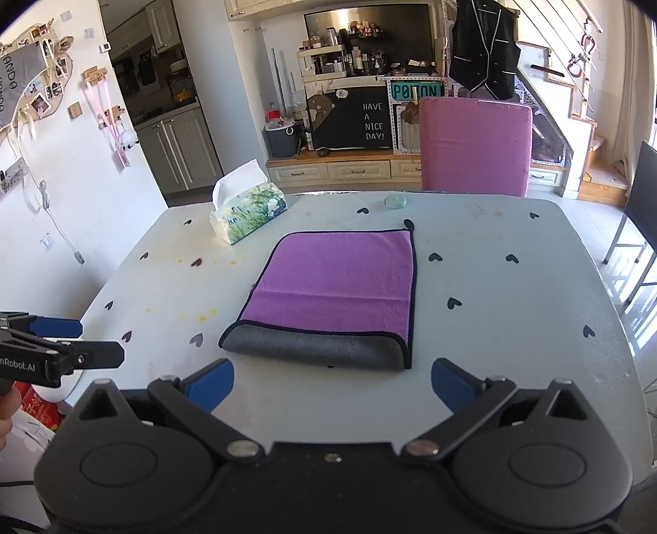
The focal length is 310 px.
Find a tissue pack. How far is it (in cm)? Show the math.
Position in the image: (261, 203)
Opposite edges: (215, 232), (280, 190)
Size in the image = √((280 − 215)² + (232 − 190)²) = 77 px
Actual size ≈ 18.3 cm
Depth = focal length × actual size ÷ size in the image = 310 × 18.3 ÷ 77 = 73.7 cm
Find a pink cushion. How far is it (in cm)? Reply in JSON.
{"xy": [475, 145], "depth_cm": 160.3}
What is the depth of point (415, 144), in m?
1.933
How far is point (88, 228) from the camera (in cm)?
90.6
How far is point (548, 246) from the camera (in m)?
0.521
